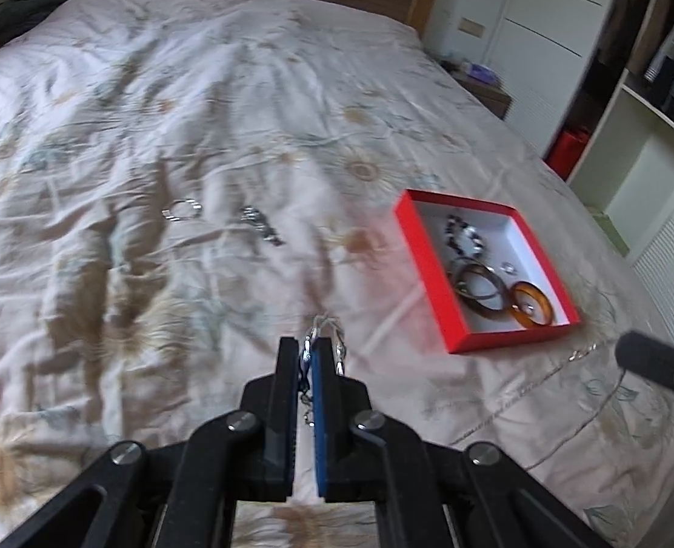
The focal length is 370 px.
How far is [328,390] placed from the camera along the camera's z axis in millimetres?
93

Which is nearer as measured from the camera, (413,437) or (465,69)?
(413,437)

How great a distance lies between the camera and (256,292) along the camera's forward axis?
0.349 m

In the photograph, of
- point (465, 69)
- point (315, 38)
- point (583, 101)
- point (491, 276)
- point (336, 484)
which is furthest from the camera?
point (465, 69)

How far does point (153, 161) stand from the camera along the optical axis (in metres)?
0.399

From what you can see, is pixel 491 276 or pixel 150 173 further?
pixel 491 276

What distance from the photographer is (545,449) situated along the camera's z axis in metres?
0.288

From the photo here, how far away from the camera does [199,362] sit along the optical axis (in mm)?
286

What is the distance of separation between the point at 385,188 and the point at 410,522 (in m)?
0.486

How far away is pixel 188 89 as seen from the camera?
58.6 cm

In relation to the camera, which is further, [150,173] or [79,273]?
[150,173]

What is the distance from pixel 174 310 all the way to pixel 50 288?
11.8 centimetres

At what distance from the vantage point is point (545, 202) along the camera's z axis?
24.08 inches

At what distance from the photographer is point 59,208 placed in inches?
12.64

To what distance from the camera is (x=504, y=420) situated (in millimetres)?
312

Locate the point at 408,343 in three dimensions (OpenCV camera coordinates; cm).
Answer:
(7.0, 6.8, 35.5)

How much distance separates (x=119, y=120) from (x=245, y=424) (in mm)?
569

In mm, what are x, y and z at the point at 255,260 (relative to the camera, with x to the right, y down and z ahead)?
(-83, -14, 374)

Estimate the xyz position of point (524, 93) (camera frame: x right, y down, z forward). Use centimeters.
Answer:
(104.4, -95.4, 166.7)

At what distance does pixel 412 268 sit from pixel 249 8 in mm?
1249

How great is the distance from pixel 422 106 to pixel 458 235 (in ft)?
1.614

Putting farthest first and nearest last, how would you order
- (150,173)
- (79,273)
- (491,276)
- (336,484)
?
(491,276)
(150,173)
(79,273)
(336,484)

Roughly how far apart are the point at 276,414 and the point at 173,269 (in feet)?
0.966
